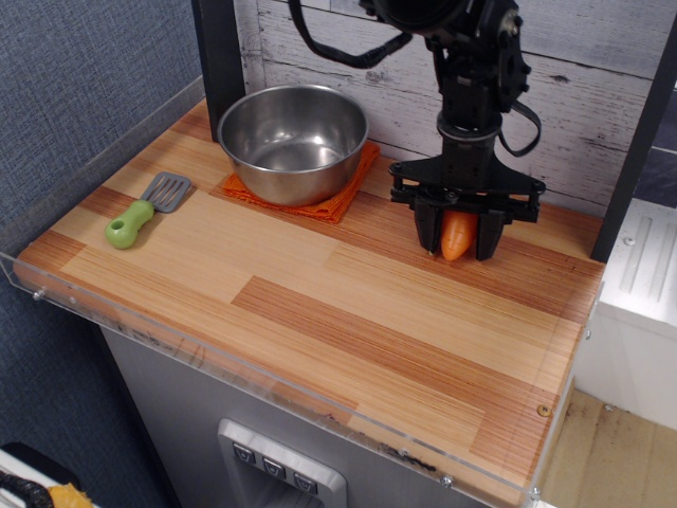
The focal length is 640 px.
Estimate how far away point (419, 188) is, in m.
0.444
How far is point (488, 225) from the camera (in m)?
0.437
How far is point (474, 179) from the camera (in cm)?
41.6
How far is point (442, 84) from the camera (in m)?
0.392
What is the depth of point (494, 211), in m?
0.427
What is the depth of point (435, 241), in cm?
46.9
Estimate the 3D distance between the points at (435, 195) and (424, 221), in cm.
2.0
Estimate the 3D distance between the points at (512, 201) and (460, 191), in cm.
4.0
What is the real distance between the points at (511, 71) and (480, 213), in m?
0.107
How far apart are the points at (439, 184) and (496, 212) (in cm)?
4.2
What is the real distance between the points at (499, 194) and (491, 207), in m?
0.011
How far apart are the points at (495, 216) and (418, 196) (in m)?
0.054
